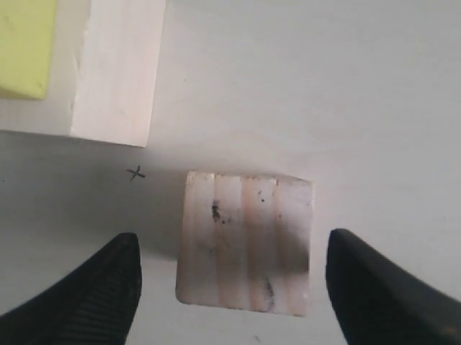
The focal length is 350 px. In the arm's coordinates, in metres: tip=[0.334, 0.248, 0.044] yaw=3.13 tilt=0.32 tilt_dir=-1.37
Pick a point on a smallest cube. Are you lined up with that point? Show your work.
Smallest cube: at (243, 260)
Where the gripper would land: (235, 246)
Offset right in the picture ≈ 0.004 m
Offset up in the picture ≈ -0.005 m
Picture right, in the arm's axes = (cos(yaw), sin(yaw)) = (cos(3.13), sin(3.13)) = (-1.000, 0.012)
Picture up, in the arm's axes = (-sin(yaw), cos(yaw)) = (-0.012, -1.000)
Move = offset right × picture right + offset up × picture up = 0.004 × (-1.000, 0.012) + (-0.005) × (-0.012, -1.000) = (-0.004, 0.005) m
New position = tip + move = (0.334, 0.248) + (-0.004, 0.005) = (0.330, 0.253) m
Length of the move = √((-0.004)² + 0.005²) = 0.006 m
Lined up (within 0.02 m)? 0.006 < 0.02, so yes
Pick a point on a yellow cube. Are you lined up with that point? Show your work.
Yellow cube: at (26, 19)
Where the gripper would land: (235, 246)
Offset right in the picture ≈ -0.057 m
Offset up in the picture ≈ 0.071 m
Picture right, in the arm's axes = (cos(yaw), sin(yaw)) = (cos(3.13), sin(3.13)) = (-1.000, 0.012)
Picture up, in the arm's axes = (-sin(yaw), cos(yaw)) = (-0.012, -1.000)
Move = offset right × picture right + offset up × picture up = -0.057 × (-1.000, 0.012) + 0.071 × (-0.012, -1.000) = (0.056, -0.072) m
New position = tip + move = (0.334, 0.248) + (0.056, -0.072) = (0.390, 0.176) m
Length of the move = √(0.056² + (-0.072)²) = 0.091 m
Lined up (within 0.02 m)? 0.091 ≥ 0.02, so no
